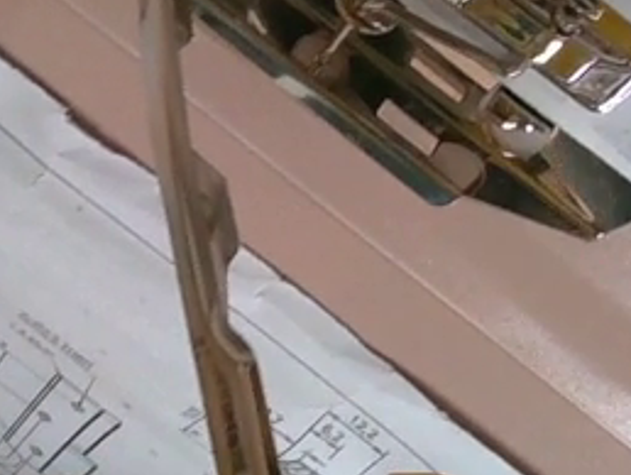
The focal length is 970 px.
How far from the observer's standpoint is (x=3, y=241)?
181 mm

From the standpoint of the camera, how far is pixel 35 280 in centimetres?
18.5

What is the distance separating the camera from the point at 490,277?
0.14 meters

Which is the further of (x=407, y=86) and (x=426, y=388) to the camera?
(x=426, y=388)

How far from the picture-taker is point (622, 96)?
11.5 centimetres

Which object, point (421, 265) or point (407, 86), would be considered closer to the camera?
point (407, 86)

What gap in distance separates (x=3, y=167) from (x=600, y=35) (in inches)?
4.11

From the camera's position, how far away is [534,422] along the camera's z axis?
15.6 cm

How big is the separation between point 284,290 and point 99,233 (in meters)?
0.04

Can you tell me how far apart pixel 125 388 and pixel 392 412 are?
0.193ft

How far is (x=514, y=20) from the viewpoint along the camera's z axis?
11.3 centimetres

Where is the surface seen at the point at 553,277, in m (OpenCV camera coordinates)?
(0.032, 0.005, 0.136)

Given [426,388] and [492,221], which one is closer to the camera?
[492,221]

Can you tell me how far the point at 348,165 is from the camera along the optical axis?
13.7 cm

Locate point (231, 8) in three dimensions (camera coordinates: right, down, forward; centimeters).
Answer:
(-1.1, -2.9, 12.2)

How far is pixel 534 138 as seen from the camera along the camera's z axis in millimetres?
122

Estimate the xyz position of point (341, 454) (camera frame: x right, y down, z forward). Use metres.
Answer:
(0.004, 0.039, 0.182)

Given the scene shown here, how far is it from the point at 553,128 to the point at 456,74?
0.044 feet

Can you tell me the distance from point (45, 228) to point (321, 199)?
5.9 centimetres

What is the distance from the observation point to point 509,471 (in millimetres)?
165
